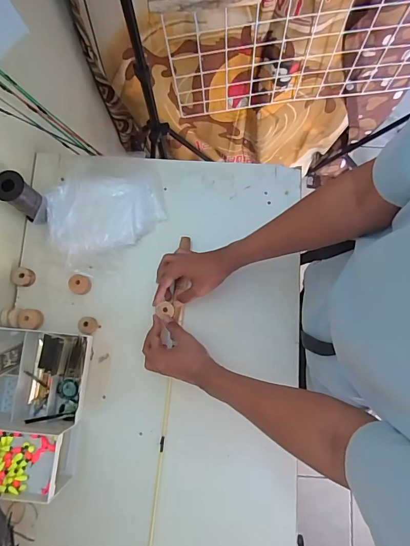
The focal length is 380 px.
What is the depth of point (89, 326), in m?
0.636
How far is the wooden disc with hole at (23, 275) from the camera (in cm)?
66.3
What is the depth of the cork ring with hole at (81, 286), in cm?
65.9
